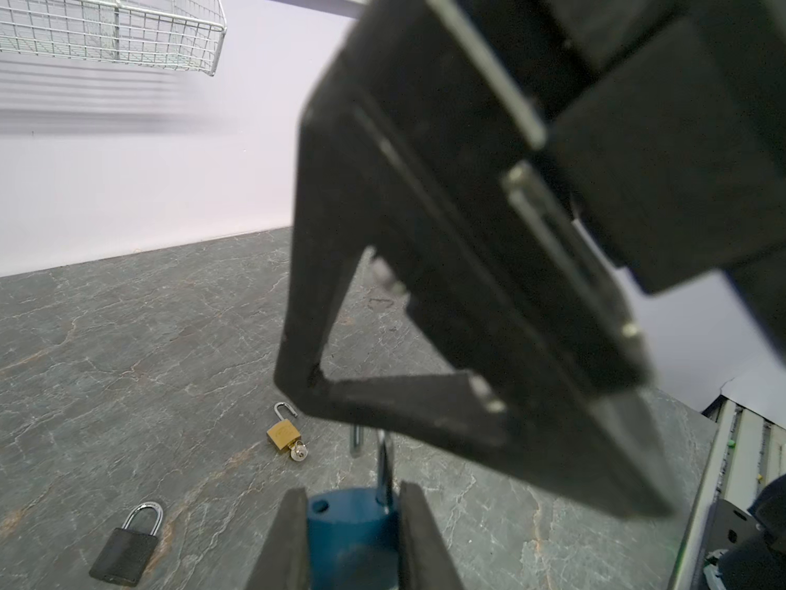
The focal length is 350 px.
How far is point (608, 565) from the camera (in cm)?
30.0
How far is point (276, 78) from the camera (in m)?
0.63
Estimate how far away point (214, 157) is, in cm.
62.3
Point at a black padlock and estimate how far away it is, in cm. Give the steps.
Position in the image: (127, 550)
Endpoints: (112, 532), (151, 555)
Apparent span = √((151 - 112)² + (555 - 532)²) = 45 px
True span ≈ 3.4 cm
Distance = focal length · true span / apparent span = 350 · 3.4 / 45 = 26.4 cm
